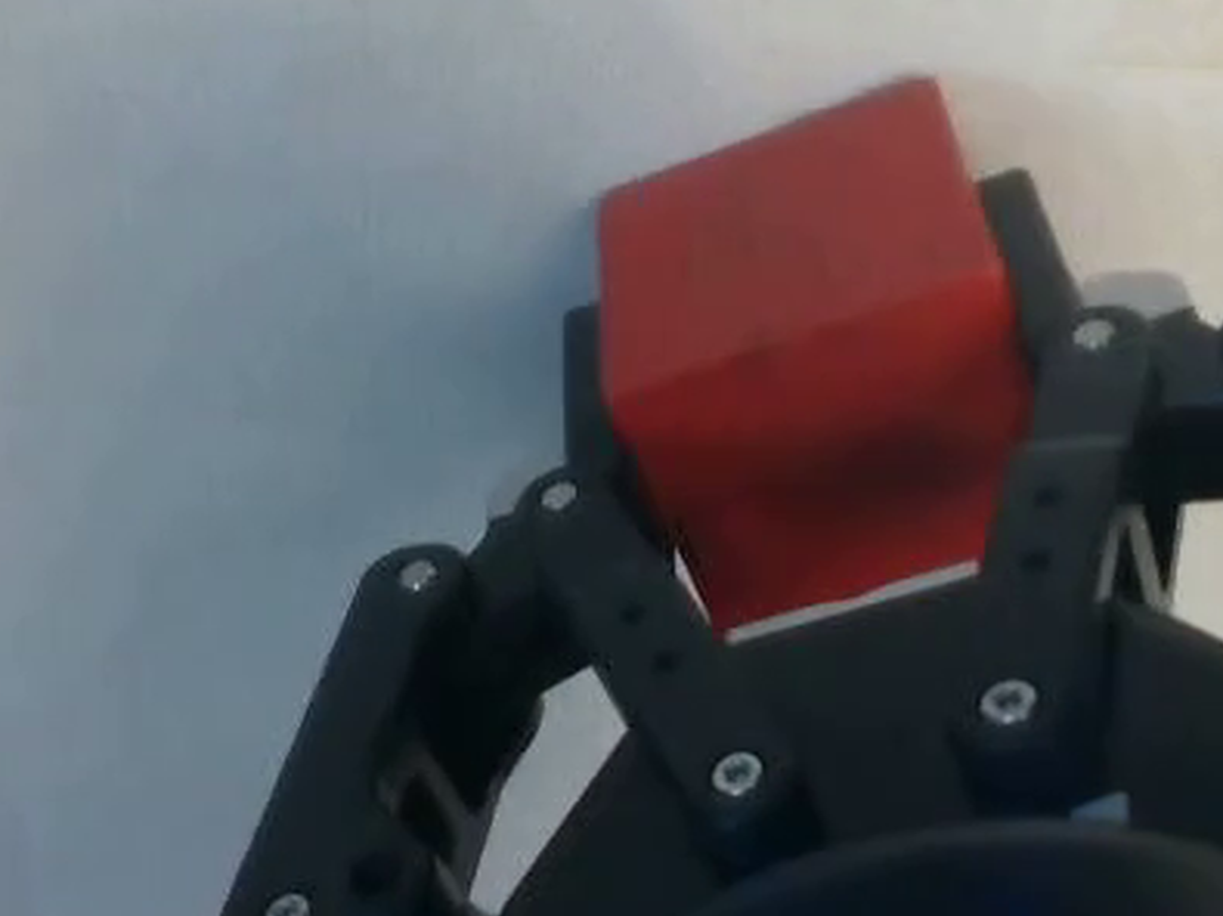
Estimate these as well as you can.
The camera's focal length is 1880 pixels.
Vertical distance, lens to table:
243 mm
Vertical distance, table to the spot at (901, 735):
138 mm
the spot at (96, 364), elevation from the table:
0 mm
